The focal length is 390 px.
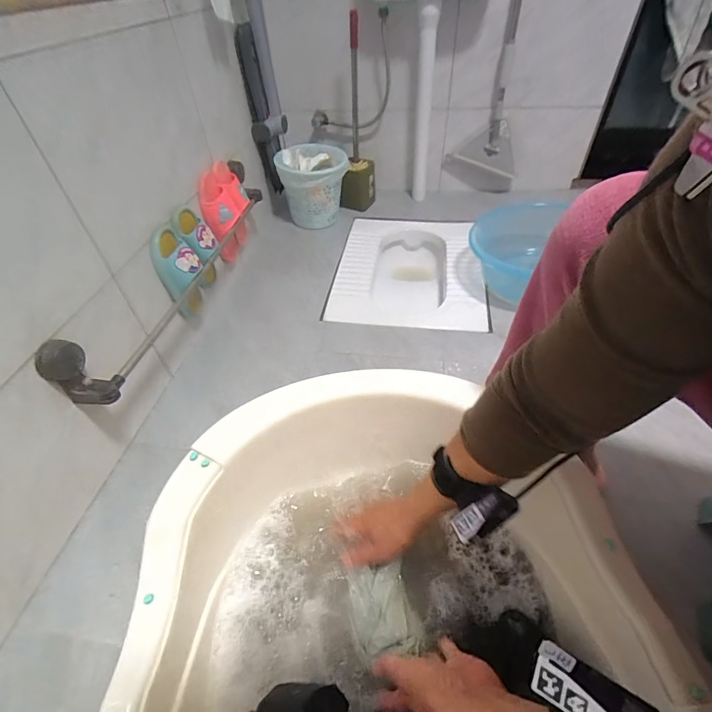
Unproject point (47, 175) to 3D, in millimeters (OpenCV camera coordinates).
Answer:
(-429, -251, 540)

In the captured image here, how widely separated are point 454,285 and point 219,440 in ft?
2.709

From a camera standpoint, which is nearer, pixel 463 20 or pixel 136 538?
pixel 136 538

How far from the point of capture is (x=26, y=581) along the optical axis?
56.3 centimetres

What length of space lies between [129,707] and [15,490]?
362 millimetres

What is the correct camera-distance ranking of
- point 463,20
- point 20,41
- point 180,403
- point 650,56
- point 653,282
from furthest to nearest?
point 650,56
point 463,20
point 180,403
point 20,41
point 653,282

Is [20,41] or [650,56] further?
[650,56]

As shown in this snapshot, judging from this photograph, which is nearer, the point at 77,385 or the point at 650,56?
the point at 77,385

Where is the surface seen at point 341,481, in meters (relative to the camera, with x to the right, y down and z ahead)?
(-0.024, 0.202, 0.624)

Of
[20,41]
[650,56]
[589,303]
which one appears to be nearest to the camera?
[589,303]

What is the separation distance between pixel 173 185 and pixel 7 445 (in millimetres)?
863

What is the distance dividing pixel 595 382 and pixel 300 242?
114.7cm

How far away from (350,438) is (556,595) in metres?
0.331

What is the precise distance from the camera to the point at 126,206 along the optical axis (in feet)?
3.505

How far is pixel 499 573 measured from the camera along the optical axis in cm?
50.8

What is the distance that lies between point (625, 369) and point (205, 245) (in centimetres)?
85.0

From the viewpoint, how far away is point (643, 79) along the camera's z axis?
1320 millimetres

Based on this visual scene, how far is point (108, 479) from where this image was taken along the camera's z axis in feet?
2.306

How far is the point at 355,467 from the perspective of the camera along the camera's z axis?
63.0 centimetres

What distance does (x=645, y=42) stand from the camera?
1.241m

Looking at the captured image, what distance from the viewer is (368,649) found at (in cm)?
46.5

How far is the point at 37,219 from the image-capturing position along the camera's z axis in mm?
543

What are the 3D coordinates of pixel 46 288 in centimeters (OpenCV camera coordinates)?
(-45.6, -9.9, 57.2)
